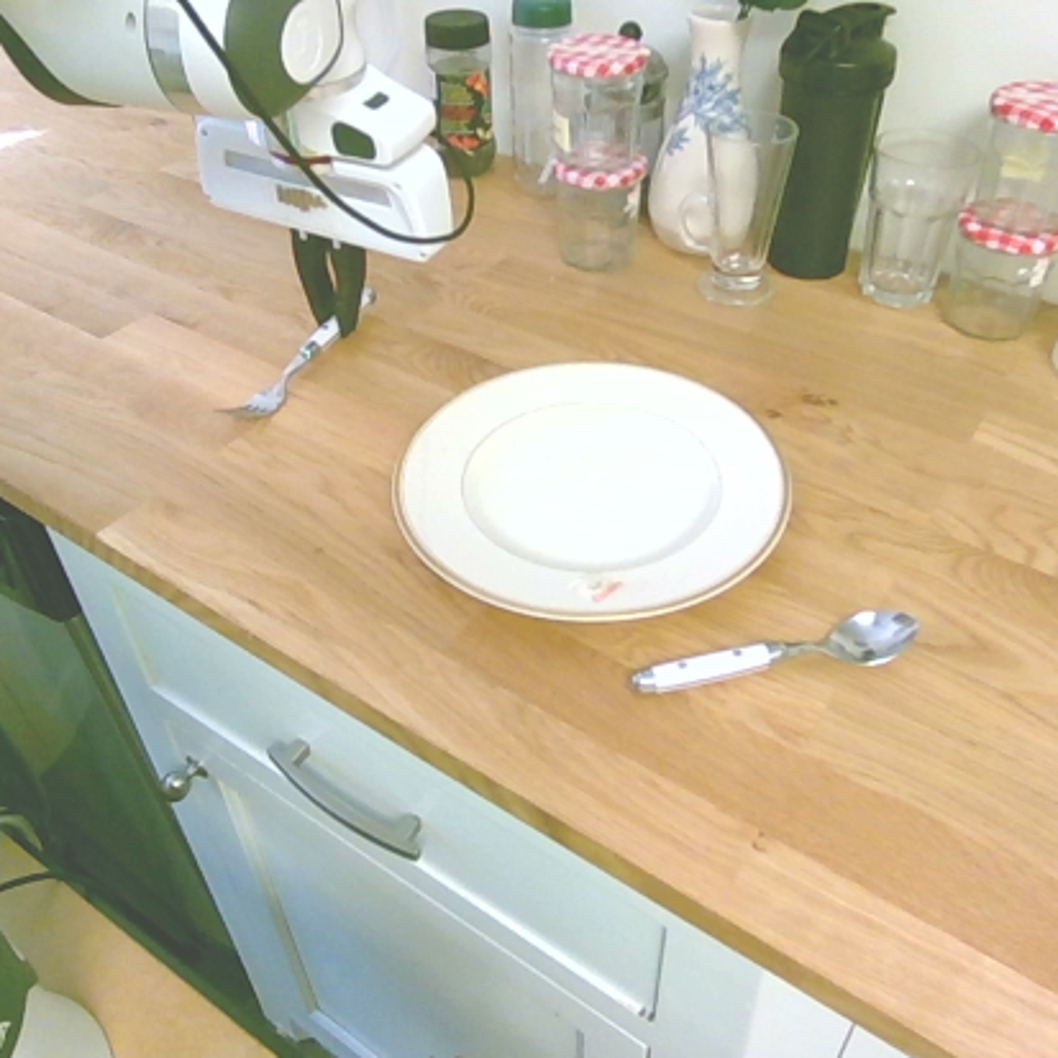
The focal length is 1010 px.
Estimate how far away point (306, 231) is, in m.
0.754
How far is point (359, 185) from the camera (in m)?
0.698
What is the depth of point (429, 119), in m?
0.685
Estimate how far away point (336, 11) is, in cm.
59.7
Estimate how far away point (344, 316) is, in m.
0.794
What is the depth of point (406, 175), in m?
0.673
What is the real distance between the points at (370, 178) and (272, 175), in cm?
9.7
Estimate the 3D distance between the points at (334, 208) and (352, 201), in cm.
1.9
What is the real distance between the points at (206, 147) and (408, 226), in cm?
17.1
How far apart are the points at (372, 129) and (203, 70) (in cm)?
13.2
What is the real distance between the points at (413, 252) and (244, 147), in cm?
14.3
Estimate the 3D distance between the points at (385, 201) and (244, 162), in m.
0.119
